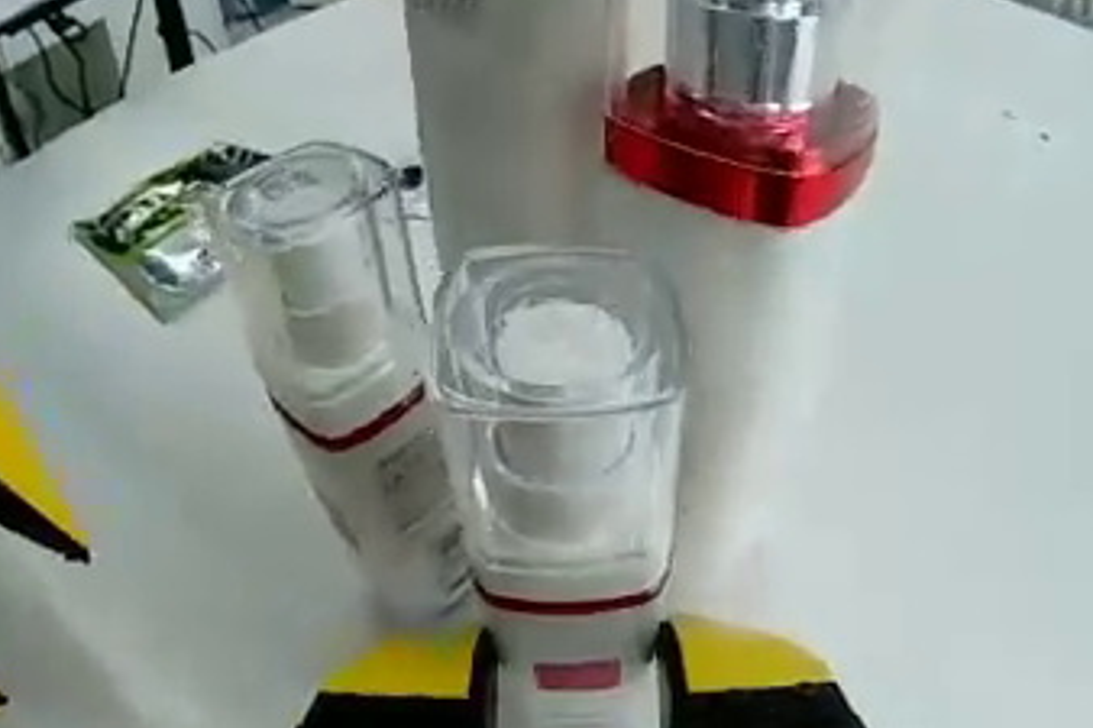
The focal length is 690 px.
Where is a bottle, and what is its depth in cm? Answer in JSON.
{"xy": [557, 370], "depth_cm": 7.7}
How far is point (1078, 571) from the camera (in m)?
0.16
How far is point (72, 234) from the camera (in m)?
0.33
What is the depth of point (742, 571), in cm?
17.8
